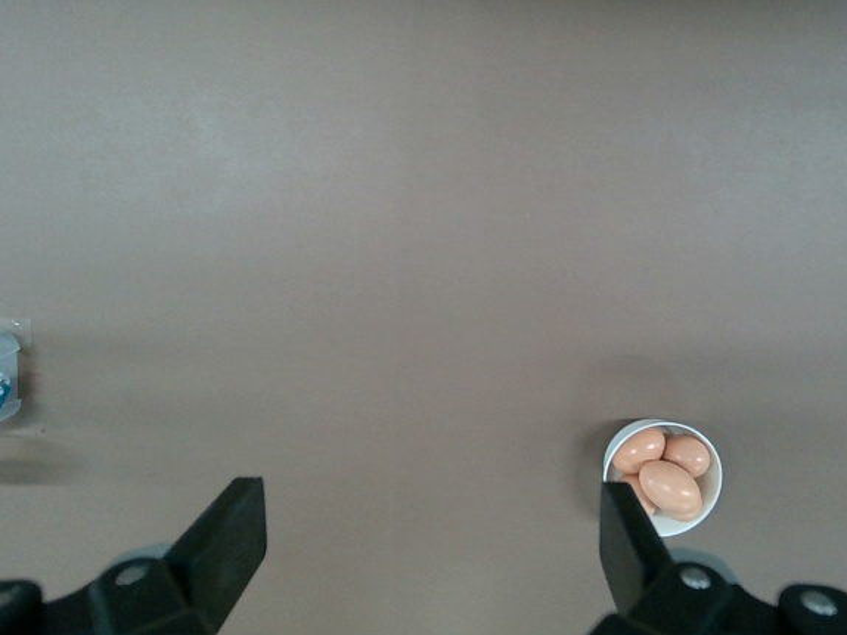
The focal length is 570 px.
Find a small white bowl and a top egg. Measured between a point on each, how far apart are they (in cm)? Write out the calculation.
Small white bowl: pixel (710, 483), depth ~ 56.4 cm
Top egg: pixel (644, 446), depth ~ 56.2 cm
Offset in the image plane ~ 7.7 cm
Depth offset = 56.4 - 56.2 = 0.2 cm
Straight-line distance = sqrt(offset in the image plane**2 + depth offset**2) = sqrt(7.7**2 + 0.2**2) = 7.7 cm
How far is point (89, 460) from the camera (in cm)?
59.5
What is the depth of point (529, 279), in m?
0.583
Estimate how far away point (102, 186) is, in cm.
56.5
